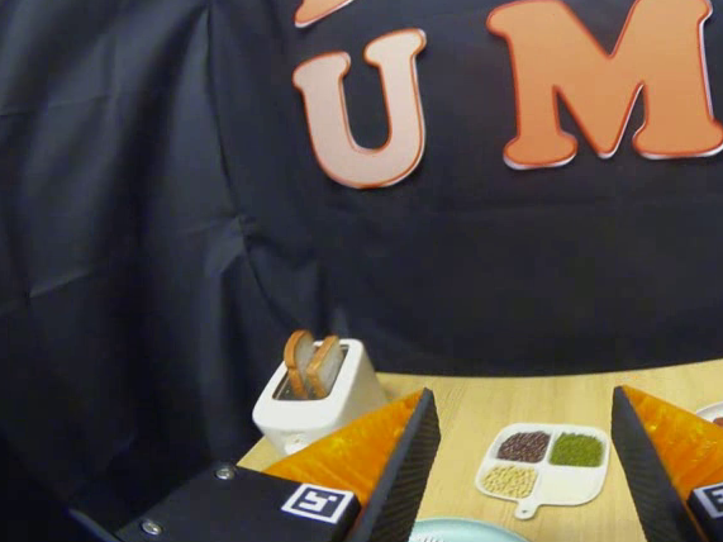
- the white toaster seen at (315, 397) z-depth: 19.9 in
- the white divided dish seen at (546, 466) distance from viewpoint: 17.0 in
- the point at (634, 336) z distance from camera: 24.5 in
- shallower of the point at (693, 402) and the point at (308, 326): the point at (693, 402)
- the point at (491, 195) camera range: 25.7 in
- the point at (276, 185) range from camera: 35.0 in
- camera depth of the point at (300, 243): 36.7 in
- lens-to-point at (650, 128) distance: 18.4 in
